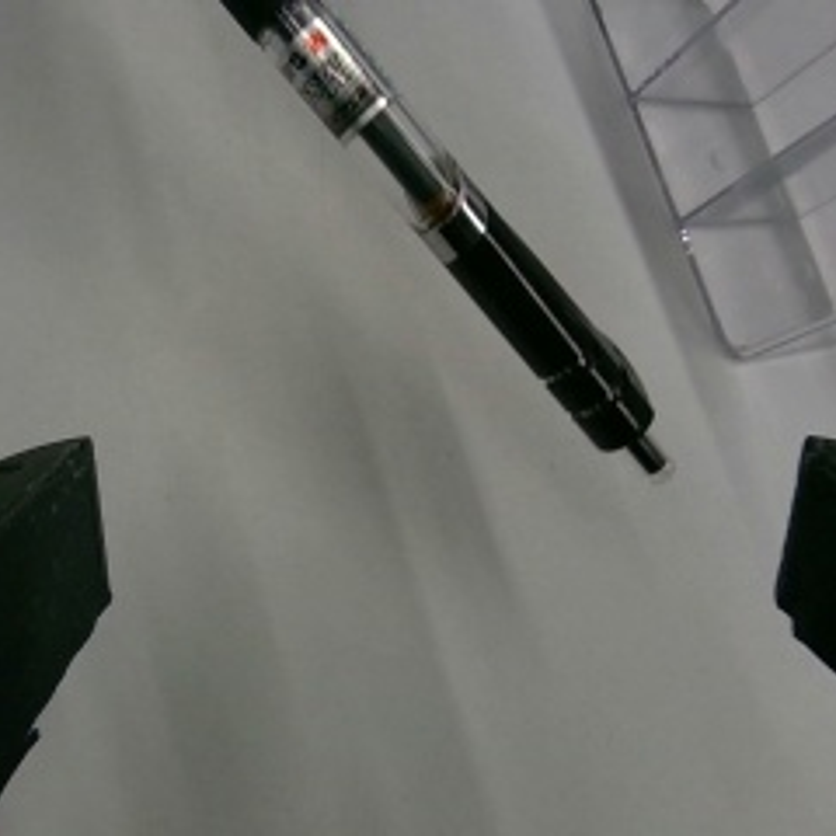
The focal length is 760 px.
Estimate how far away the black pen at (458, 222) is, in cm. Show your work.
Actual size ≈ 1.1 cm
Opposite edges: (431, 245), (485, 200)
Apparent size = √((485 − 431)² + (245 − 200)²) = 70 px
Distance = focal length × actual size ÷ apparent size = 760 × 1.1 ÷ 70 = 11.9 cm
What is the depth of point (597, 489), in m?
0.18
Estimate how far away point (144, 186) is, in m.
0.15
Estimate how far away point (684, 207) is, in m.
0.22
